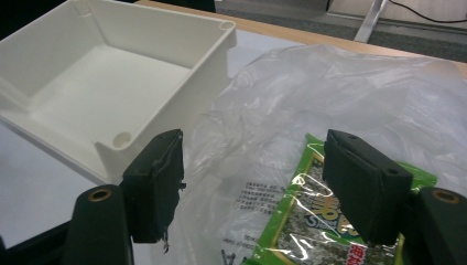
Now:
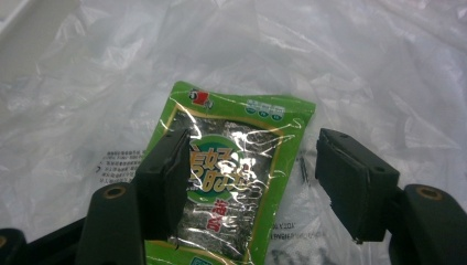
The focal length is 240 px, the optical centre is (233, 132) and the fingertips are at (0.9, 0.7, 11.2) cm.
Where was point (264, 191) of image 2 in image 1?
[399, 243]
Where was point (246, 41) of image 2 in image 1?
[383, 115]
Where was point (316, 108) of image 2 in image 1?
[438, 180]
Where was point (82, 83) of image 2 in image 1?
[237, 120]
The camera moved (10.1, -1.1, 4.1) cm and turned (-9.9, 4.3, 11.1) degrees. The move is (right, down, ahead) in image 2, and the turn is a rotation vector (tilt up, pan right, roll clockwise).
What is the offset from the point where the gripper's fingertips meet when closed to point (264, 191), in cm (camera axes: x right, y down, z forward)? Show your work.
In image 1: (399, 243)
Lens distortion: small
Without the rotation = (399, 243) rotated by (9.9, -4.3, -11.1) degrees = (379, 164)
Shift in x = 379 − 264 = 115 px
Pixels from centre = 379 − 233 = 146 px
Depth = (focal length × move right − pixels from centre × move ahead) ÷ shift = (240 × 10.1 − 146 × 4.1) ÷ 115 = (2424 − 598.6) ÷ 115 = 1825.4 ÷ 115 = 15.9 cm
Right of the camera = (x − centre x) × depth ÷ focal length = (264 − 233) × 15.9 ÷ 240 = 2.1 cm
Down from the camera = (y − centre y) × depth ÷ focal length = (191 − 132) × 15.9 ÷ 240 = 3.9 cm
From the fingertips = (right, down, depth) − fingertips = (2.1, 3.9, 15.9) − (0.9, 0.7, 11.2) = (1.2, 3.2, 4.7) cm
Would the fingertips close on that exact spot? no
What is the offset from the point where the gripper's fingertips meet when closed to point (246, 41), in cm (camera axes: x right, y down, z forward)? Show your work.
In image 1: (383, 115)
Lens distortion: small
Without the rotation = (383, 115) rotated by (9.9, -4.3, -11.1) degrees = (354, 47)
Shift in x = 354 − 246 = 108 px
Pixels from centre = 354 − 233 = 121 px
Depth = (focal length × move right − pixels from centre × move ahead) ÷ shift = (240 × 10.1 − 121 × 4.1) ÷ 108 = (2424 − 496.1) ÷ 108 = 1927.9 ÷ 108 = 17.9 cm
Right of the camera = (x − centre x) × depth ÷ focal length = (246 − 233) × 17.9 ÷ 240 = 1.0 cm
Down from the camera = (y − centre y) × depth ÷ focal length = (41 − 132) × 17.9 ÷ 240 = -6.8 cm
From the fingertips = (right, down, depth) − fingertips = (1.0, -6.8, 17.9) − (0.9, 0.7, 11.2) = (0.1, -7.5, 6.7) cm
Would the fingertips close on that exact spot? no
